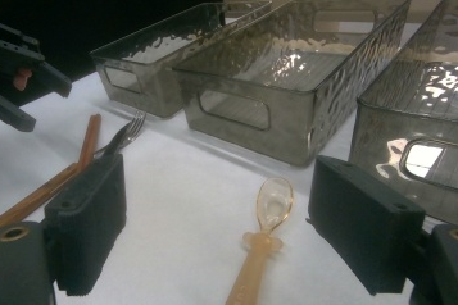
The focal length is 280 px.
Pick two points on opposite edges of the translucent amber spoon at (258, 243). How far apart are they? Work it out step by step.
Real size ≈ 2.5 cm
Edge pixels: (244, 239), (279, 249)
Size in the image = √((279 − 244)² + (249 − 239)²) = 36 px
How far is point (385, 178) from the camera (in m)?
0.194
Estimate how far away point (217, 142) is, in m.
0.303
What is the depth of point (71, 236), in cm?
6.7
